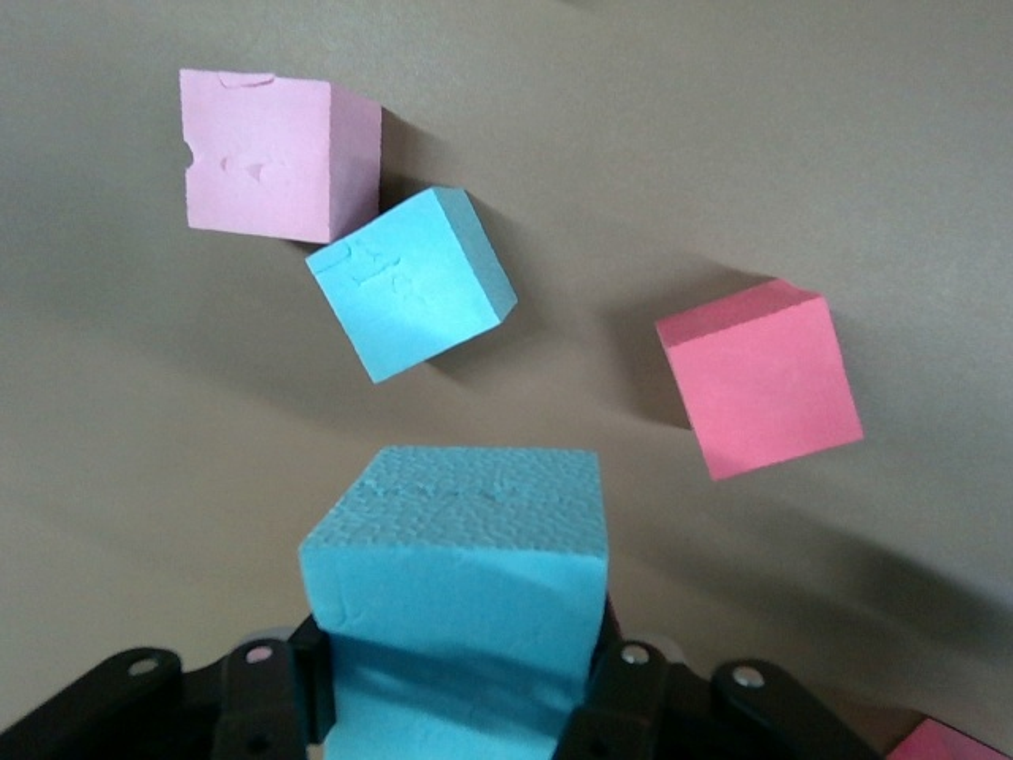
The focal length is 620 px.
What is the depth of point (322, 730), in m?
0.12
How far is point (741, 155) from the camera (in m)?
0.27
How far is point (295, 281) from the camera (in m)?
0.31
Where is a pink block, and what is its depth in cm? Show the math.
Pixel: (287, 149)
Edges: (191, 152), (378, 164)
Span in the image = sqrt((378 - 191)^2 + (164 - 152)^2) = 187 px
Real span ≈ 7.6 cm
Distance from the camera = focal length * real span / span in the image = 620 * 7.6 / 187 = 25.2 cm
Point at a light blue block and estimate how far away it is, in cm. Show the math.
Pixel: (413, 284)
Edges: (380, 216), (447, 349)
Span in the image = sqrt((447 - 380)^2 + (349 - 216)^2) = 149 px
Real span ≈ 5.8 cm
Distance from the camera = focal length * real span / span in the image = 620 * 5.8 / 149 = 24.1 cm
